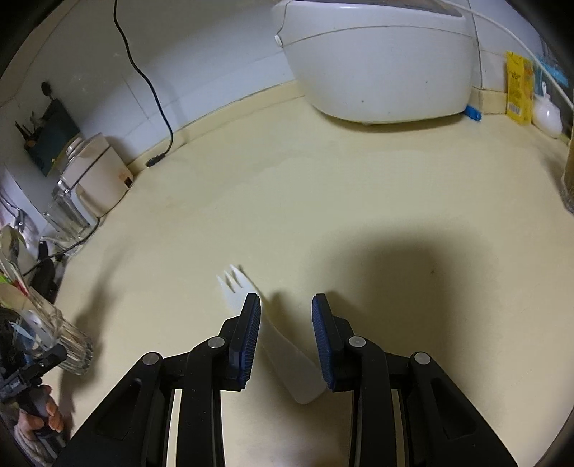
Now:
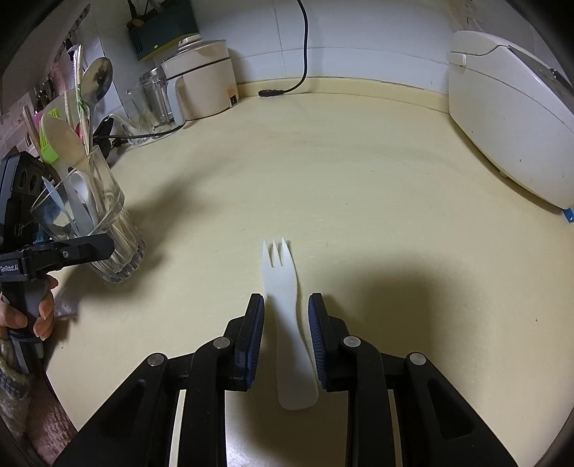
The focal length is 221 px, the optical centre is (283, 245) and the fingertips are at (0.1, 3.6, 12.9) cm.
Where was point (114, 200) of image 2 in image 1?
[56, 318]
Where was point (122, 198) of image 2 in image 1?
[60, 314]
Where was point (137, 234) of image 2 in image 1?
[82, 335]
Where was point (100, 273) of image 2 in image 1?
[73, 371]
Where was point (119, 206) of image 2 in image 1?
[60, 321]
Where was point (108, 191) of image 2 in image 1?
[51, 313]
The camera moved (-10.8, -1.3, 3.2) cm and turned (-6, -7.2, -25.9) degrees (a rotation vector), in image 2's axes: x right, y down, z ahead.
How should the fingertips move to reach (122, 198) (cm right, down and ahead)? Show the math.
Same point in image 1: (60, 314)
Lens distortion: too large to triangulate
Depth ≈ 15.2 cm
Right of the camera ≈ -14.1 cm
Down from the camera ≈ -4.1 cm
From the fingertips = (right, down, depth) − fingertips = (-14.1, -4.1, 15.2) − (0.1, 3.6, 12.9) = (-14.2, -7.7, 2.3) cm
Between the fingers? no
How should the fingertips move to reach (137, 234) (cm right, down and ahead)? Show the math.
Same point in image 1: (82, 335)
Lens distortion: too large to triangulate
Depth ≈ 17.4 cm
Right of the camera ≈ -13.7 cm
Down from the camera ≈ -1.0 cm
From the fingertips = (right, down, depth) − fingertips = (-13.7, -1.0, 17.4) − (0.1, 3.6, 12.9) = (-13.8, -4.6, 4.5) cm
Between the fingers? no
